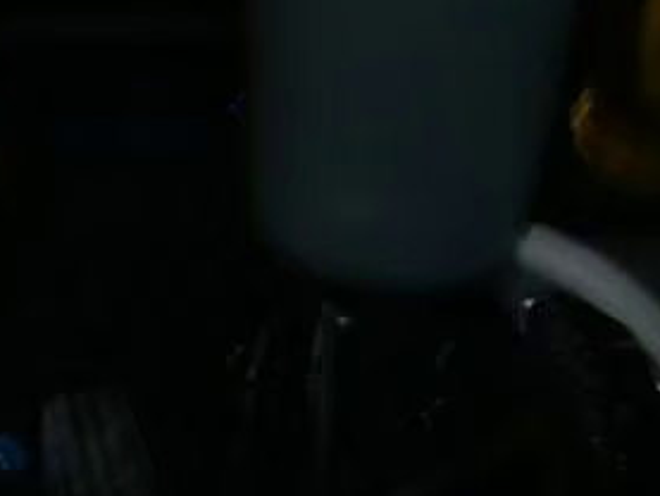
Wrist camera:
farther of pixel (427,244) and pixel (458,29): pixel (427,244)
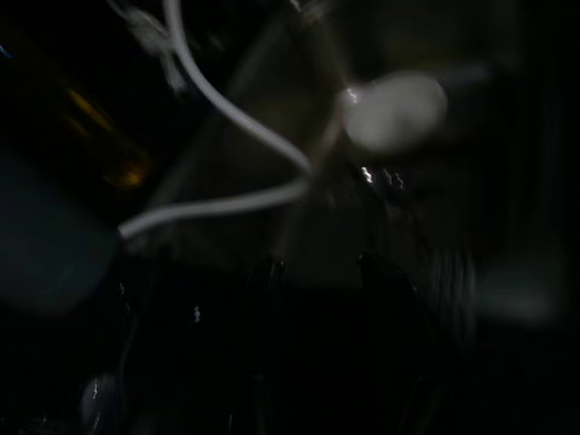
farther of pixel (120,316) and pixel (236,116): pixel (236,116)
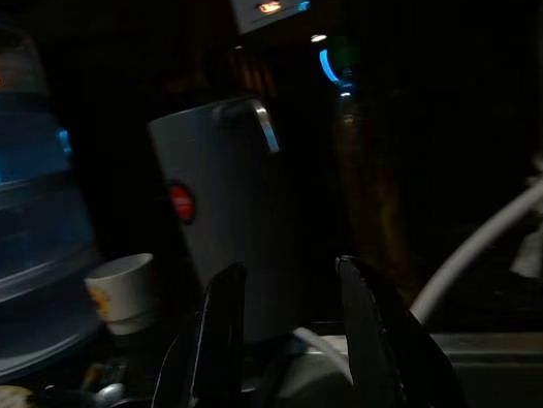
farther of pixel (395,258) and pixel (42,402): pixel (395,258)
